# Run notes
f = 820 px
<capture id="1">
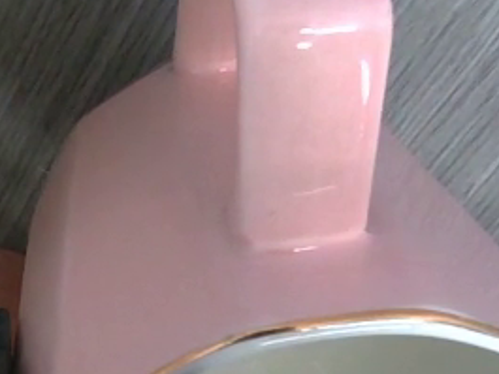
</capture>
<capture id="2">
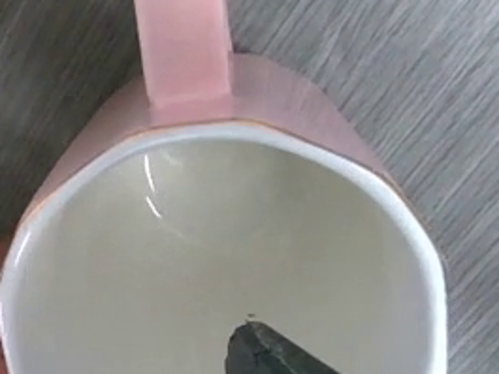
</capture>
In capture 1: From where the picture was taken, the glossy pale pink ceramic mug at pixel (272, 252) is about 98 mm away.
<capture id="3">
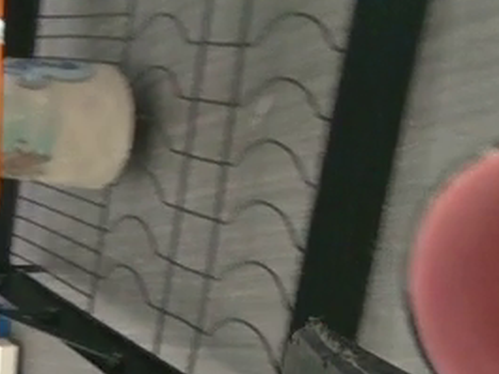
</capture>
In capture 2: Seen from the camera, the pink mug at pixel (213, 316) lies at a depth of 227 mm.
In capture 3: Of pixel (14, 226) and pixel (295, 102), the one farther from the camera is pixel (14, 226).
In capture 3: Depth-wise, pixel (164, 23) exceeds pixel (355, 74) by 179 mm.
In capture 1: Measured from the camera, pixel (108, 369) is 90 mm away.
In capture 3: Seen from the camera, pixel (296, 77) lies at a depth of 468 mm.
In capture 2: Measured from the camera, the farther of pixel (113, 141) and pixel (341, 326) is pixel (341, 326).
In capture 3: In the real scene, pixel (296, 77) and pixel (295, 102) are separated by 14 mm, point to point.
